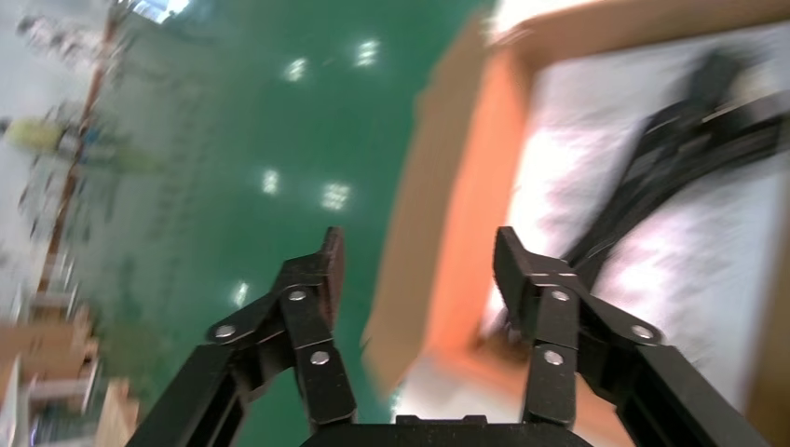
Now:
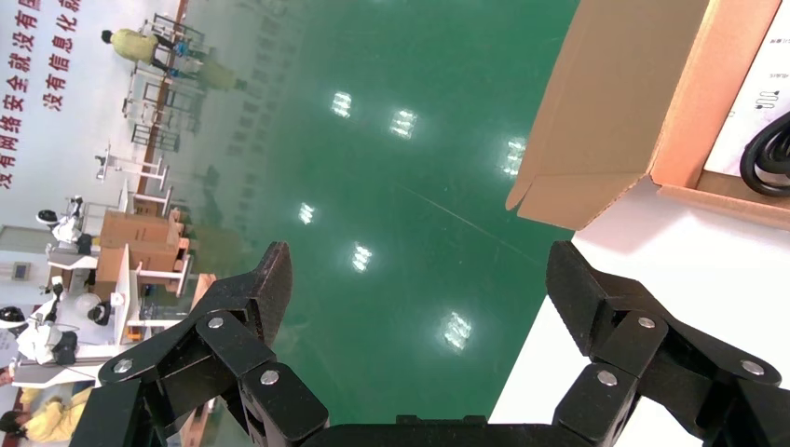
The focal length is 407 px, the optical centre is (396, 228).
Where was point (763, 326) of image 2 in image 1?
out of view
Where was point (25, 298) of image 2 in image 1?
out of view
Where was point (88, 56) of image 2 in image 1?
out of view
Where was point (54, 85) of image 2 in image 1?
out of view
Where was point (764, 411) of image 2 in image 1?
on the gripper
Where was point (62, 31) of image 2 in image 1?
out of view
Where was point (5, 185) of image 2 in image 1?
out of view
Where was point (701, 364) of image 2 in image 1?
on the gripper
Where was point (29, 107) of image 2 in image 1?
out of view
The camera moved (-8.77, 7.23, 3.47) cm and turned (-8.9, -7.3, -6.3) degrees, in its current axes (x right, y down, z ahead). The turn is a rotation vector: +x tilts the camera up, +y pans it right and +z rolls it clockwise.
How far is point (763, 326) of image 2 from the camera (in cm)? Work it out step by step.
In image 1: out of view, so can't triangulate
Depth by eye ~ 22.9 cm
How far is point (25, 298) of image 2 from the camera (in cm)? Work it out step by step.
In image 1: out of view, so can't triangulate
Depth by eye ~ 357.0 cm
